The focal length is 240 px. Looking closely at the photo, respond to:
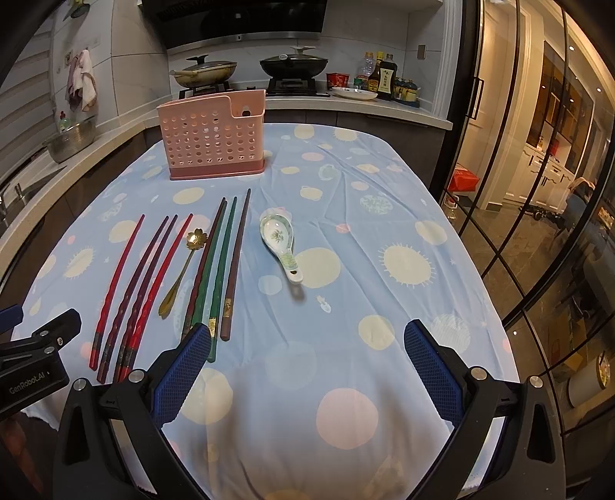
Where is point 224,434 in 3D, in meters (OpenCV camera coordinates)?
(-0.060, 0.124, 0.127)

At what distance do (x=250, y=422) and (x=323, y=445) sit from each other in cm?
5.3

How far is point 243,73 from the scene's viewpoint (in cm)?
103.9

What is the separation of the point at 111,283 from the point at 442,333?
14.14 inches

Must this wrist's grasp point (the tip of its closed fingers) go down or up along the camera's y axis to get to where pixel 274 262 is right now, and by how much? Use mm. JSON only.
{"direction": "up", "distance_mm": 32}

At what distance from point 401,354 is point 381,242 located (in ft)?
0.465

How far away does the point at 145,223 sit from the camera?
0.283m

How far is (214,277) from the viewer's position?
0.228 meters

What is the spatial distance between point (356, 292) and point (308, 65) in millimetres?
1034

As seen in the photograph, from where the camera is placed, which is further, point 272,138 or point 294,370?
point 272,138

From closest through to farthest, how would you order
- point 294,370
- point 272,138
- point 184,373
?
1. point 184,373
2. point 294,370
3. point 272,138

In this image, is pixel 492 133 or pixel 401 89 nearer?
pixel 401 89

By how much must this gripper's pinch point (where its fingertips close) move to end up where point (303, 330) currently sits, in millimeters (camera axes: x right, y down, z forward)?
(-6, 24, 65)

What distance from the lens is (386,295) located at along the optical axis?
22.5 cm

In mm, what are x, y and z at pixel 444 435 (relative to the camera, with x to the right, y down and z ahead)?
(107, 139, 125)

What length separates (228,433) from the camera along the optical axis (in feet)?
0.420

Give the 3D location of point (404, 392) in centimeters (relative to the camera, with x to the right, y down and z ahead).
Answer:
(7.6, 10.5, 15.6)

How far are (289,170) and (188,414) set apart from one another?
0.385 meters

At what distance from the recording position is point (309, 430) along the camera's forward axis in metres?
0.136

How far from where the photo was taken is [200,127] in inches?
12.36

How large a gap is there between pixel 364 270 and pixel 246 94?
0.354 meters

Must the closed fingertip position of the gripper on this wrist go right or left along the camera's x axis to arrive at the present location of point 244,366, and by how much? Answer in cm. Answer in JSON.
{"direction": "left", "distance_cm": 5.1}

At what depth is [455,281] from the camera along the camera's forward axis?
0.241m

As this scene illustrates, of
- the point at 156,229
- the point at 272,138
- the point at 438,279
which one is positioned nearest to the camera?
the point at 438,279

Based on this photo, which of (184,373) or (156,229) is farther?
(156,229)

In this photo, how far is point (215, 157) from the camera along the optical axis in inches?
14.10

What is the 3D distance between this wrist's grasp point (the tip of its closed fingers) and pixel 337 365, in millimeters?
68
